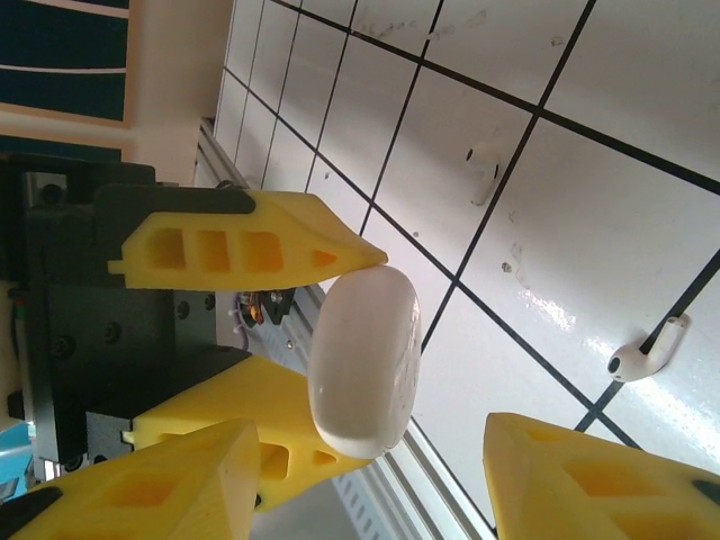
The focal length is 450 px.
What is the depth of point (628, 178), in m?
0.180
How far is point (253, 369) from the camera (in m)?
0.148
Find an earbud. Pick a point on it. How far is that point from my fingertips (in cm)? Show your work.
Where the fingertips would meet: at (369, 438), depth ~ 9.3 cm
Earbud: at (628, 366), depth ~ 17.0 cm
Forward = object depth - fingertip depth = 17.0 - 9.3 = 7.7 cm
Right of the fingertips ~ 10.1 cm
Down from the fingertips ~ 0.1 cm
Distance = sqrt(forward**2 + right**2 + down**2) = sqrt(7.7**2 + 10.1**2 + 0.1**2) = 12.7 cm
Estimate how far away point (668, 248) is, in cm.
16.9
